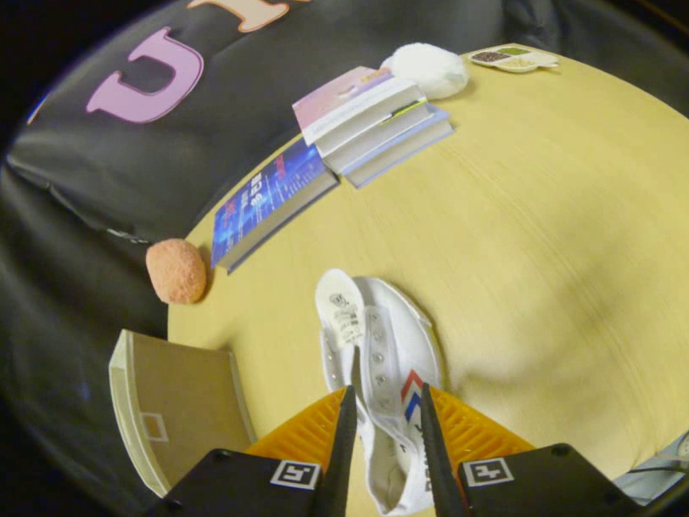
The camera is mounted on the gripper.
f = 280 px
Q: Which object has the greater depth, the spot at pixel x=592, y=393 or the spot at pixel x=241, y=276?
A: The spot at pixel x=241, y=276
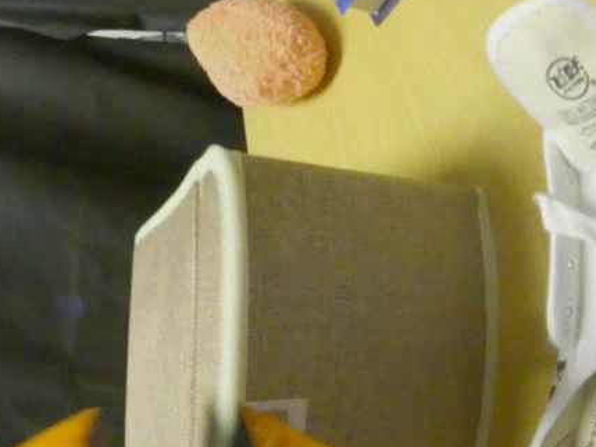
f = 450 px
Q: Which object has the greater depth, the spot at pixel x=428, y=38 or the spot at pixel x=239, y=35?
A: The spot at pixel x=239, y=35
